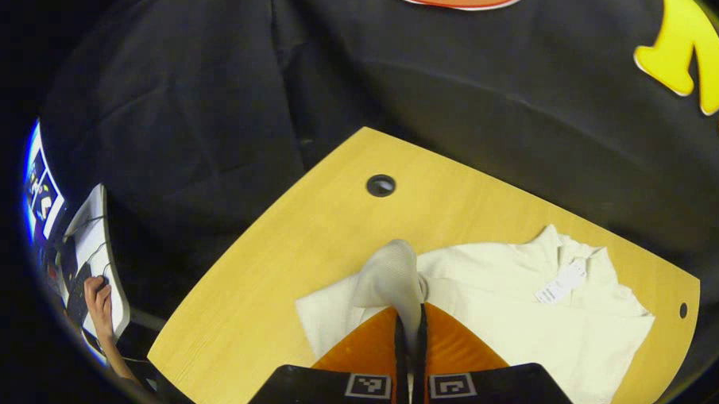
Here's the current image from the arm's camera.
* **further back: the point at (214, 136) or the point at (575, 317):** The point at (214, 136)
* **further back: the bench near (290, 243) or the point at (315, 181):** The point at (315, 181)
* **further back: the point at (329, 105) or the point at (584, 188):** The point at (329, 105)
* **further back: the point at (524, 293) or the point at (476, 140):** The point at (476, 140)
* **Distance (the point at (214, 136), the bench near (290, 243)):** 48 cm
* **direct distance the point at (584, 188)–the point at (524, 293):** 24 cm
